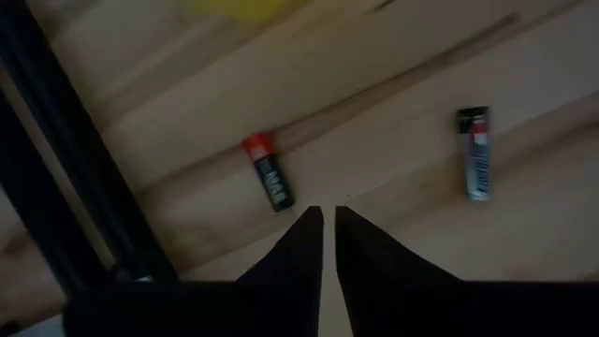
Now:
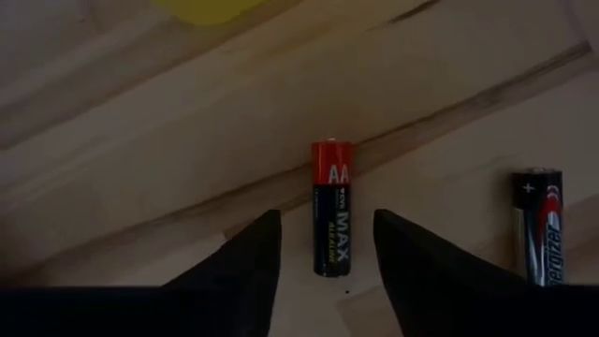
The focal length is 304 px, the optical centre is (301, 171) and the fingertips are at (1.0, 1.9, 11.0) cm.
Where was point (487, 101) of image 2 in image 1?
[443, 60]
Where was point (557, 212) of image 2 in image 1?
[484, 132]
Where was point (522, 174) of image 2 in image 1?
[463, 109]
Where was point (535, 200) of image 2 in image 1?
[469, 126]
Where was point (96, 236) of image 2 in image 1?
[185, 165]
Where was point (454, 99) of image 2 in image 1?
[418, 61]
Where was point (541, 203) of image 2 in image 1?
[472, 128]
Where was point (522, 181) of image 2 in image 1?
[462, 114]
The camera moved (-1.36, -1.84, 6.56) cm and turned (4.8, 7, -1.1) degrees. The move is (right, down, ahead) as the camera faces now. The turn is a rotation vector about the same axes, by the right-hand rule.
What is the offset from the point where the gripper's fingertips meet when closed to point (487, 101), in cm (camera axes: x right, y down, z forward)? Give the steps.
Same point in image 1: (443, 60)
Lens distortion: small
With the camera's turn undone = (443, 60) rotated by (-4.8, -7, 1.1) degrees = (399, 95)
Parallax in x = 399 − 487 = -88 px
Pixels from centre = 399 − 301 = 98 px
Depth = (focal length × move right − pixels from centre × move ahead) / parallax = (304 × (-1.36) − 98 × 6.56) / (-88) = (-413.44 − 642.88) / (-88) = -1056.32 / (-88) = 12.0 cm
Right of the camera = (x − centre x) × depth / focal length = (487 − 301) × 12.0 / 304 = 7.3 cm
Down from the camera = (y − centre y) × depth / focal length = (101 − 171) × 12.0 / 304 = -2.8 cm
Offset = (right, down, depth) − fingertips = (7.3, -2.8, 12.0) − (1.0, 1.9, 11.0) = (6.3, -4.7, 1.0) cm
Is that point where the fingertips would close? no
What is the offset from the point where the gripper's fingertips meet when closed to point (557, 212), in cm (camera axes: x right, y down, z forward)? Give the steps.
Same point in image 1: (484, 132)
Lens distortion: small
With the camera's turn undone = (484, 132) rotated by (-4.8, -7, 1.1) degrees = (436, 162)
Parallax in x = 436 − 557 = -121 px
Pixels from centre = 436 − 301 = 135 px
Depth = (focal length × move right − pixels from centre × move ahead) / parallax = (304 × (-1.36) − 135 × 6.56) / (-121) = (-413.44 − 885.6) / (-121) = -1299.04 / (-121) = 10.7 cm
Right of the camera = (x − centre x) × depth / focal length = (557 − 301) × 10.7 / 304 = 9.0 cm
Down from the camera = (y − centre y) × depth / focal length = (212 − 171) × 10.7 / 304 = 1.4 cm
Offset = (right, down, depth) − fingertips = (9.0, 1.4, 10.7) − (1.0, 1.9, 11.0) = (8.0, -0.5, -0.3) cm
Is that point where the fingertips would close? no
